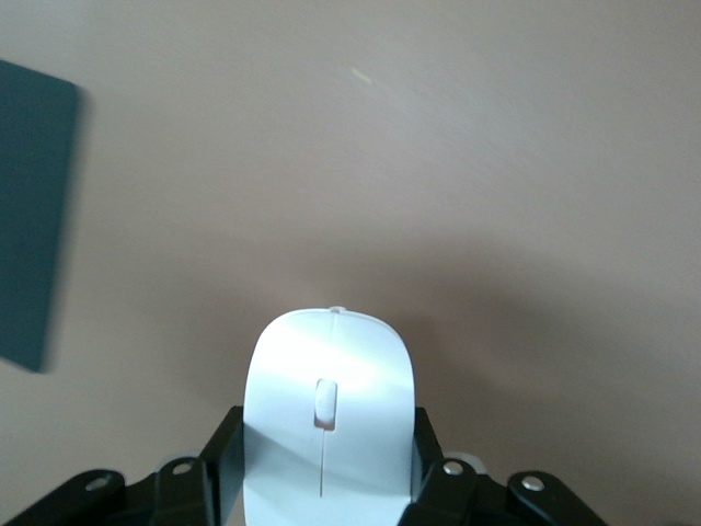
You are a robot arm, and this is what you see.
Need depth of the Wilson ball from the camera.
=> not visible
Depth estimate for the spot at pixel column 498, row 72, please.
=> approx. 21.3 centimeters
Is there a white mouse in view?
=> yes
